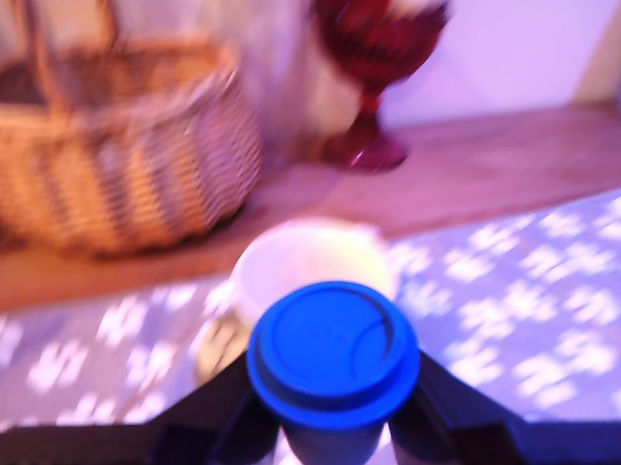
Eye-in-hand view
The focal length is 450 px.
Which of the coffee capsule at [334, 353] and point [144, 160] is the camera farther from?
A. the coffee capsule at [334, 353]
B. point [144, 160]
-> B
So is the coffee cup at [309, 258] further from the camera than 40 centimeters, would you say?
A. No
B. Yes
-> A
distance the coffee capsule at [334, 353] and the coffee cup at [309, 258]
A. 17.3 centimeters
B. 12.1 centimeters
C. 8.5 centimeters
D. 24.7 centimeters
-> A
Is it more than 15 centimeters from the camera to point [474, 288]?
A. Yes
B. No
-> A
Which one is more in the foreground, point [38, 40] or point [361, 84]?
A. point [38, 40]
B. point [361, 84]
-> A
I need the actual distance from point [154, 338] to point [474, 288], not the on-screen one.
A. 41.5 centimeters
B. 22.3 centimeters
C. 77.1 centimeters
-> B
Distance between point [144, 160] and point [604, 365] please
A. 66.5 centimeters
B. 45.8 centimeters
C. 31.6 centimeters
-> C
